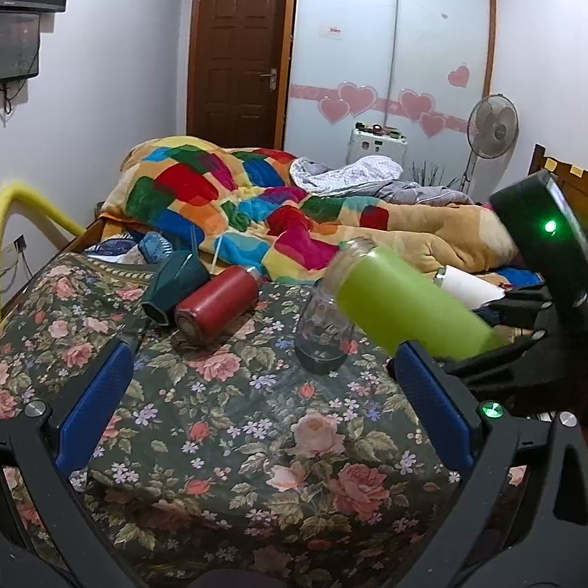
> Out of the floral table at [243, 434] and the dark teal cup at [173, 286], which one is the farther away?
The dark teal cup
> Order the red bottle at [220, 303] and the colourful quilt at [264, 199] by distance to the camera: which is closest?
The red bottle
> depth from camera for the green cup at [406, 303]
7.7 inches
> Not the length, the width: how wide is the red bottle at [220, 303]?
2.3 inches
